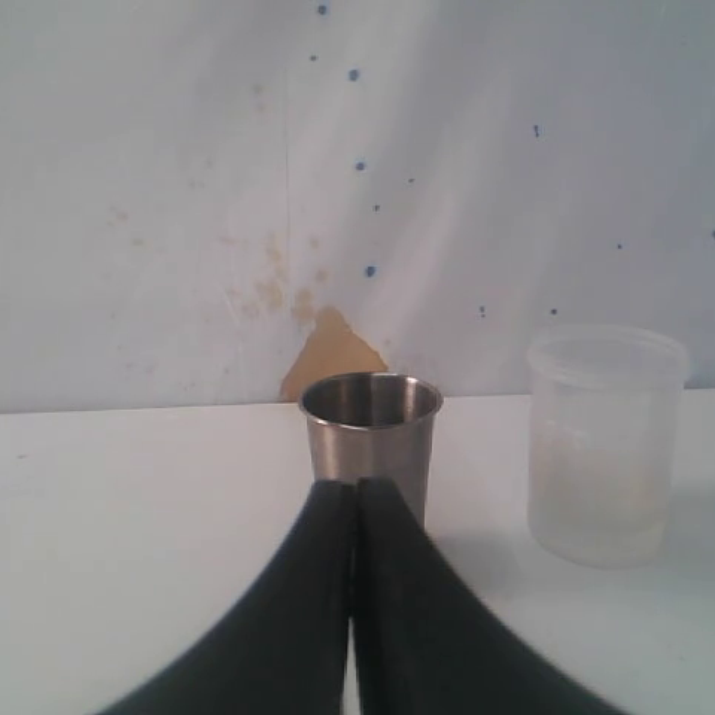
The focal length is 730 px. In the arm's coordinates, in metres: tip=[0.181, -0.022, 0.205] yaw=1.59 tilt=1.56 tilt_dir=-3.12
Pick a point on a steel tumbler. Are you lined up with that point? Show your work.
Steel tumbler: pixel (373, 446)
Where the gripper would land if lowered vertically: below the picture
Gap right in the picture ≈ 0.016 m
Gap up in the picture ≈ 0.253 m
Picture right, in the arm's axes = (cos(yaw), sin(yaw)) = (cos(1.59), sin(1.59)) = (-0.019, 1.000)
Picture up, in the arm's axes = (-sin(yaw), cos(yaw)) = (-1.000, -0.019)
Move = gap right × picture right + gap up × picture up = 0.016 × (-0.019, 1.000) + 0.253 × (-1.000, -0.019) = (-0.253, 0.011) m
Target = tip + move = (0.181, -0.022) + (-0.253, 0.011) = (-0.072, -0.011) m
Length of the move = √((-0.253)² + 0.011²) = 0.253 m
Lined up (within 0.02 m)? 0.253 ≥ 0.02, so no
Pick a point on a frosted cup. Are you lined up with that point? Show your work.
Frosted cup: pixel (605, 446)
Where the gripper would land if lowered vertically: below the picture
Gap right in the picture ≈ 0.157 m
Gap up in the picture ≈ 0.288 m
Picture right, in the arm's axes = (cos(yaw), sin(yaw)) = (cos(1.59), sin(1.59)) = (-0.019, 1.000)
Picture up, in the arm's axes = (-sin(yaw), cos(yaw)) = (-1.000, -0.019)
Move = gap right × picture right + gap up × picture up = 0.157 × (-0.019, 1.000) + 0.288 × (-1.000, -0.019) = (-0.291, 0.152) m
Target = tip + move = (0.181, -0.022) + (-0.291, 0.152) = (-0.110, 0.130) m
Length of the move = √((-0.291)² + 0.152²) = 0.328 m
Lined up (within 0.02 m)? 0.328 ≥ 0.02, so no
